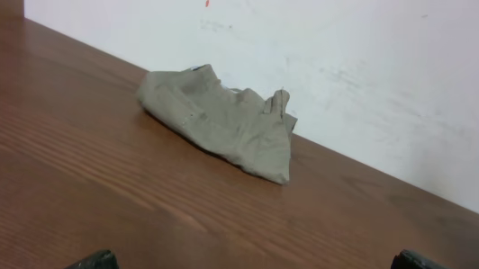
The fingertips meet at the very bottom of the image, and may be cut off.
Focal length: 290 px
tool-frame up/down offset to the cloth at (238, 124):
3.0 in down.
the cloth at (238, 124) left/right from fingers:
1.2 in left.
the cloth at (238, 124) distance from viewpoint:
18.2 in.
